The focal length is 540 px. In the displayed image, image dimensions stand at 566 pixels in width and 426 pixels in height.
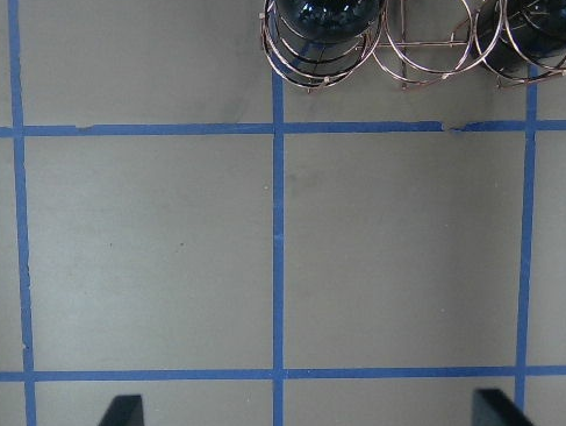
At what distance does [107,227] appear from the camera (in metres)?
0.515

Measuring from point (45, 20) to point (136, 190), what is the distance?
0.177 meters

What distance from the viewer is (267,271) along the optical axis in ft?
1.723

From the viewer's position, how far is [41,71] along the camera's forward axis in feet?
1.626

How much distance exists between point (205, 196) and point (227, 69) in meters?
0.121

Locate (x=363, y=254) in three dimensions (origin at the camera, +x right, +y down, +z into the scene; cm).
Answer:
(7.7, 4.0, 52.7)

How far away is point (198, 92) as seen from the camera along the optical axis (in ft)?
1.652

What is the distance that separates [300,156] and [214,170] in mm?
83

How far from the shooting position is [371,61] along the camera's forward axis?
50.6 centimetres

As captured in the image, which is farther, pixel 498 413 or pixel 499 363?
pixel 499 363

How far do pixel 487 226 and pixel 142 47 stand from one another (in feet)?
1.210

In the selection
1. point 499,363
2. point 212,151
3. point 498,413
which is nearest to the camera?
point 498,413

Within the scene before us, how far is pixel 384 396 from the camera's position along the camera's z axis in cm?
54.3

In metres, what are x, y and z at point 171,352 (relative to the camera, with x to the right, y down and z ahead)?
(-0.110, 0.137, 0.531)

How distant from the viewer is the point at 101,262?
20.40 inches

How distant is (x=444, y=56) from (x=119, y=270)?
0.370 m

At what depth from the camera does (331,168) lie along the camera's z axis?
20.33 inches

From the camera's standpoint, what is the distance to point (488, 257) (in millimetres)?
531

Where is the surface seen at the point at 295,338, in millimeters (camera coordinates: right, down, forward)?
(12, 123, 534)

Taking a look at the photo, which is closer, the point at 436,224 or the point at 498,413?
the point at 498,413

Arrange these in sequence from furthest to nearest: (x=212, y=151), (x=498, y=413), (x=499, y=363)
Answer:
(x=499, y=363) > (x=212, y=151) > (x=498, y=413)

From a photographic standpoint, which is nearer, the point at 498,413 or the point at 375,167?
the point at 498,413

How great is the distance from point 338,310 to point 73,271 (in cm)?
26.0
